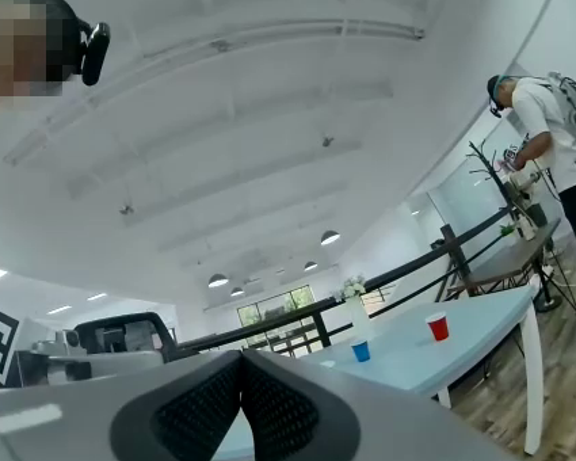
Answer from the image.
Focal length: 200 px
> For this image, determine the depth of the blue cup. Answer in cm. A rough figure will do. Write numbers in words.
Seventy-two centimetres.
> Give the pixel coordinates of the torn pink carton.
Not in the image.
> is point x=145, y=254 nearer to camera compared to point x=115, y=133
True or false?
False.
